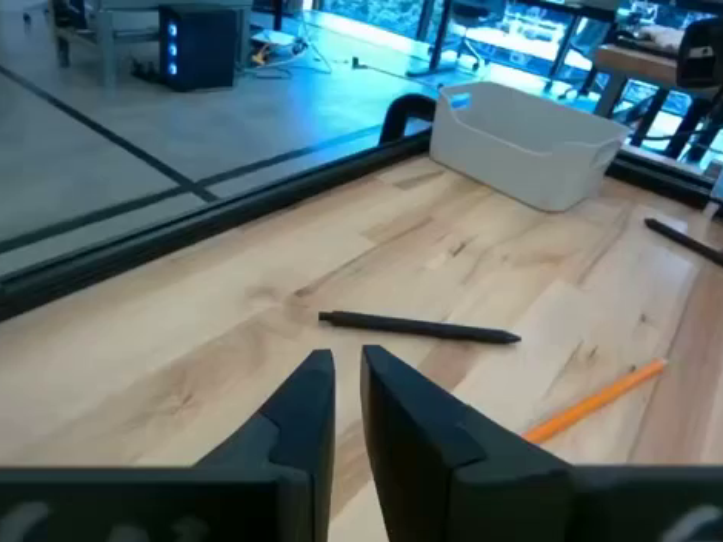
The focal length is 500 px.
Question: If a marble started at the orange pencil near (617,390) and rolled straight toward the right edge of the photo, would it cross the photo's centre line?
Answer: no

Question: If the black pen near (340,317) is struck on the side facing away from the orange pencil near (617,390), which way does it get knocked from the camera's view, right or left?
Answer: right

